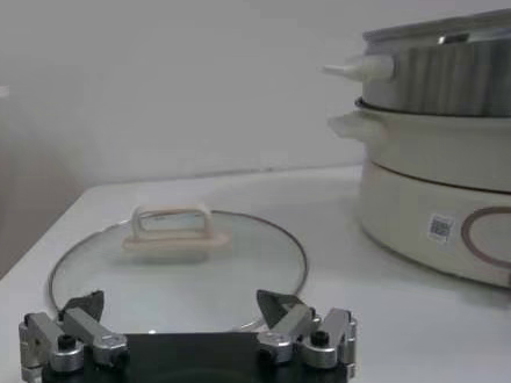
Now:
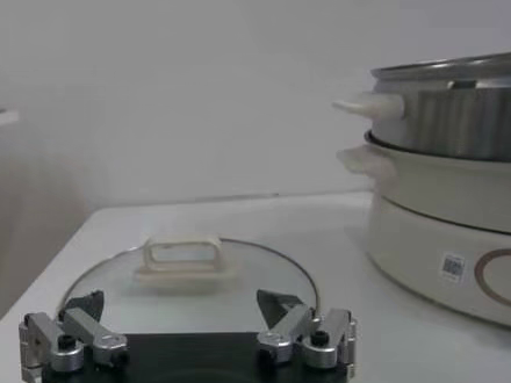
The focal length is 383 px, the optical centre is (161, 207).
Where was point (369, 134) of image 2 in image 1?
[360, 99]
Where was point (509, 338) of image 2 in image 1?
[495, 297]
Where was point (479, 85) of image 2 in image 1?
[471, 38]
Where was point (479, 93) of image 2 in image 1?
[471, 47]
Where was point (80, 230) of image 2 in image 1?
[73, 206]
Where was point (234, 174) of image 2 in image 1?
[227, 149]
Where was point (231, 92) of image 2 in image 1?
[224, 65]
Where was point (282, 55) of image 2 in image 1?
[276, 25]
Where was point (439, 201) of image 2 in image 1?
[428, 162]
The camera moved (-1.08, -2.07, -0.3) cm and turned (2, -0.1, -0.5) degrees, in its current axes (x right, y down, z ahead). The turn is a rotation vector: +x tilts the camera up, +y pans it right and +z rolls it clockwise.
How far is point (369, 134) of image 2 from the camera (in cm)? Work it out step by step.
Match in image 1: (360, 99)
Lens distortion: small
Corrected for the turn = (360, 99) rotated by (-2, 0.1, 0.5) degrees = (360, 115)
Shift in y = 115 - 134 = -19 px
Pixels from centre = 115 - 207 = -92 px
Depth = (focal length * move down - pixels from centre * move ahead) / shift = (383 * (-2.07) - (-92) * (-0.3)) / (-19) = (-792.81 - 27.6) / (-19) = -820.41 / (-19) = 43.2 cm
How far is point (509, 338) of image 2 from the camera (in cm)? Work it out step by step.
Match in image 1: (495, 297)
Lens distortion: small
Corrected for the turn = (495, 297) rotated by (-2, 0.1, 0.5) degrees = (498, 314)
Shift in y = 314 - 338 = -24 px
Pixels from centre = 314 - 207 = 107 px
Depth = (focal length * move down - pixels from centre * move ahead) / shift = (383 * (-2.07) - 107 * (-0.3)) / (-24) = (-792.81 - (-32.1)) / (-24) = -760.71 / (-24) = 31.7 cm
